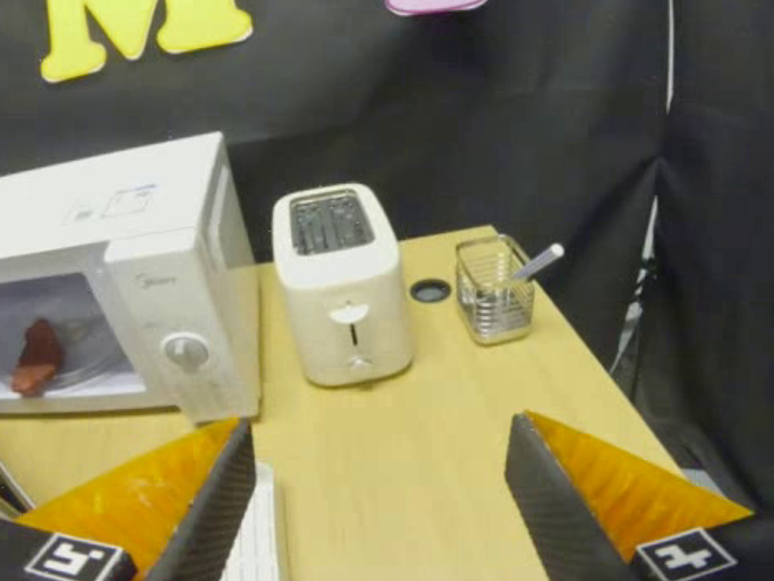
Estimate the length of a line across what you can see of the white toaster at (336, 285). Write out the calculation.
True span ≈ 11.7 cm
Edges: (282, 296), (401, 272)
Span in pixels = √((401 - 282)² + (296 - 272)²) = 121 px
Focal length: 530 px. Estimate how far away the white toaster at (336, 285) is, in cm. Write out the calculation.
Depth = focal length · true span / span in pixels = 530 · 11.7 / 121 = 51.2 cm
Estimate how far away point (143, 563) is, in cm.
7.1
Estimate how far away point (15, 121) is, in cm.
75.5
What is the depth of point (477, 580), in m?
0.324
